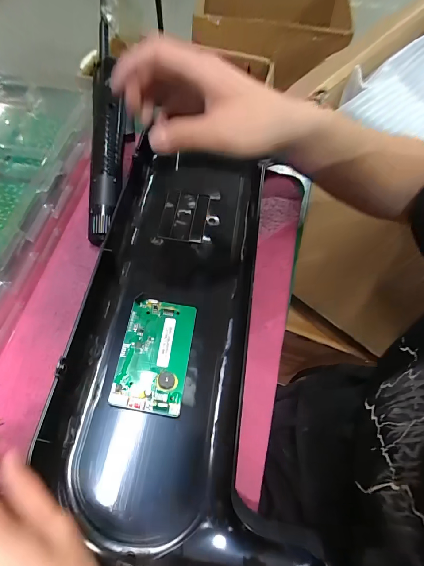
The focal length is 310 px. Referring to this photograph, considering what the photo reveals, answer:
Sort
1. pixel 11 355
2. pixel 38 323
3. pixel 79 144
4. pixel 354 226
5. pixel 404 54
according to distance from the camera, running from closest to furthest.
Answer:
1. pixel 11 355
2. pixel 38 323
3. pixel 79 144
4. pixel 354 226
5. pixel 404 54

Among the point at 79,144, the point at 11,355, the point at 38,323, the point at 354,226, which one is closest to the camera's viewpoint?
the point at 11,355

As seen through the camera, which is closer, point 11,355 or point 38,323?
point 11,355

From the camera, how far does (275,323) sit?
12.22 inches

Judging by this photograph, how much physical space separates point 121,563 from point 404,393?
295 mm

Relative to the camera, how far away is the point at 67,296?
295 millimetres

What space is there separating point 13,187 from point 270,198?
29.3 cm

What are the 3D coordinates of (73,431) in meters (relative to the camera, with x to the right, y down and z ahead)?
(-0.112, 0.120, 0.211)

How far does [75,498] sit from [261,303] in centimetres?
24.1

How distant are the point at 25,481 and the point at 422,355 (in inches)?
15.13

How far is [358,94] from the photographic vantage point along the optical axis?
1.912 feet

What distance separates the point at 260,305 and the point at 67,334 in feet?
0.623

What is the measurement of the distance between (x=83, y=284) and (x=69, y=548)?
0.241 meters

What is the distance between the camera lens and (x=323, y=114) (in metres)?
0.333

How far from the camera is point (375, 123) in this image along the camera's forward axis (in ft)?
1.837

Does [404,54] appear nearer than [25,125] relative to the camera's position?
No

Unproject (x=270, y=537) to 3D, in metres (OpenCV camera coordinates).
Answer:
(0.040, 0.172, 0.183)

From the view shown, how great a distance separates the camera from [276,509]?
1.087 feet

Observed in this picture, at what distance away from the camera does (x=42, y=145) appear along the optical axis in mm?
396

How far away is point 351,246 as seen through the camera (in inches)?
22.02

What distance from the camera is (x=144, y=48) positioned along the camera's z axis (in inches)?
10.64

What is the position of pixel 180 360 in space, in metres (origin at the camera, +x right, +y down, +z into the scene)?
(-0.030, 0.071, 0.263)

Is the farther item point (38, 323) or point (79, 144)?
point (79, 144)
